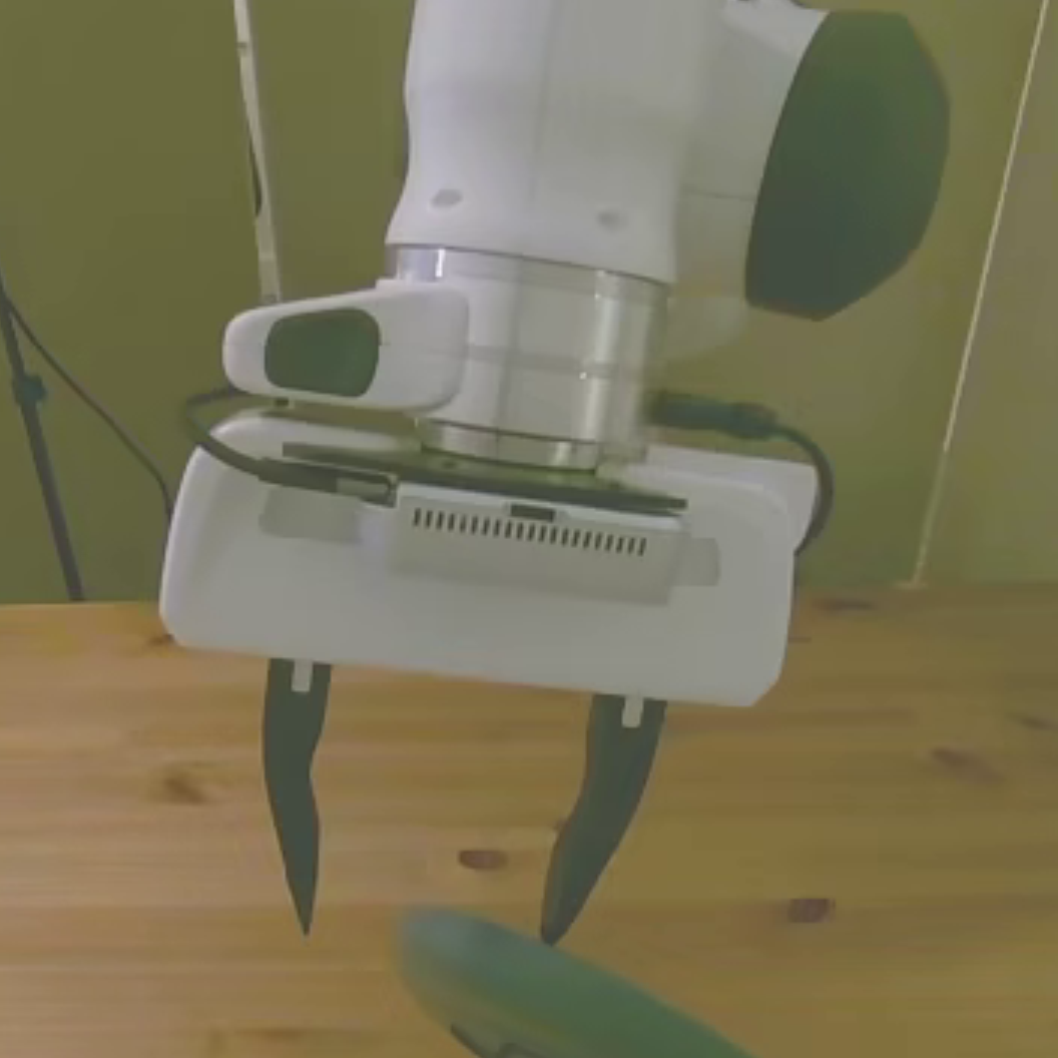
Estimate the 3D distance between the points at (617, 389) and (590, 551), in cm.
5.4
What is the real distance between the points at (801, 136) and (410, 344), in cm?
15.1
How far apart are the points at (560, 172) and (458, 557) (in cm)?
11.1
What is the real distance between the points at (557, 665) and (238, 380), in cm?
13.1
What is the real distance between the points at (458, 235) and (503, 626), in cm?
11.5
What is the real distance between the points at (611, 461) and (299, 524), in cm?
9.6
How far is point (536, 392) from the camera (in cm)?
32.0
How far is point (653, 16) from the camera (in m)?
0.298
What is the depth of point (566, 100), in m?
0.301
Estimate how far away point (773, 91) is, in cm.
36.7
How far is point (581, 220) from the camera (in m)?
0.310
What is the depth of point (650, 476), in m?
0.355
